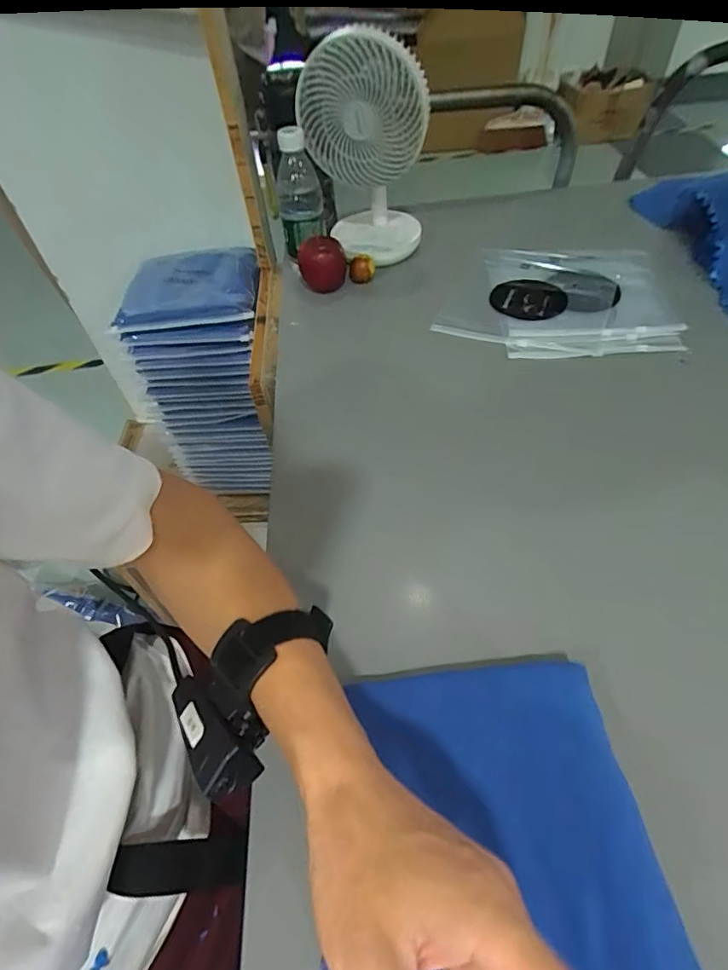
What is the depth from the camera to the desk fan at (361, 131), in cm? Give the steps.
Edge pixels: (361, 24), (361, 256)
Actual size across the line of sight ≈ 29.4 cm
Size in the image = 256 − 24 = 232 px
Focal length ≈ 500 px
Depth = focal length × actual size / size in the image = 500 × 29.4 / 232 = 63.4 cm
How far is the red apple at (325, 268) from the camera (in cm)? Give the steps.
Edge pixels: (322, 236), (322, 294)
Actual size across the line of sight ≈ 7.9 cm
Size in the image = 294 − 236 = 58 px
Depth = focal length × actual size / size in the image = 500 × 7.9 / 58 = 68.1 cm
